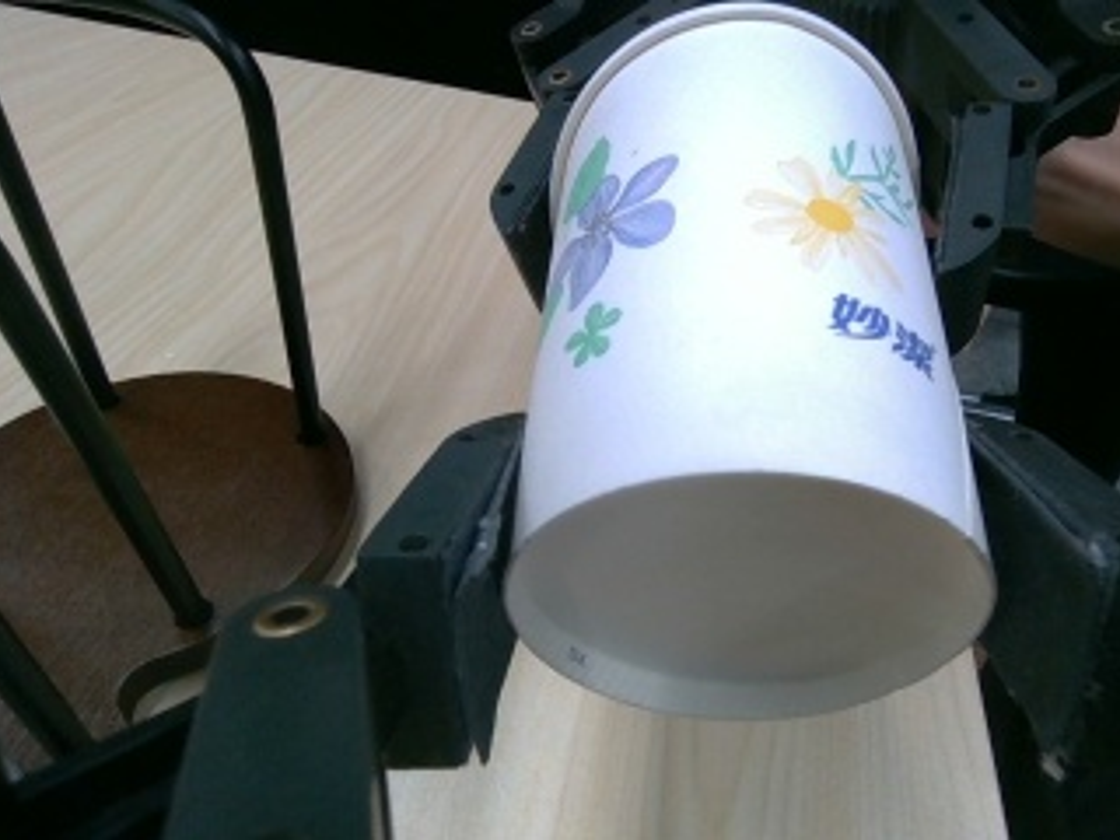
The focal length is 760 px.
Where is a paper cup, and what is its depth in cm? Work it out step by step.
Location: (750, 579)
Edge pixels: (534, 401), (940, 327)
Size in the image = √((940 - 534)² + (401 - 327)²) = 413 px
Real size ≈ 4.3 cm
Depth = focal length × real size / size in the image = 760 × 4.3 / 413 = 7.9 cm
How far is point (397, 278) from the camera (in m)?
0.319
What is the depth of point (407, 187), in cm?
37.6
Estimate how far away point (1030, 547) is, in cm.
7.2
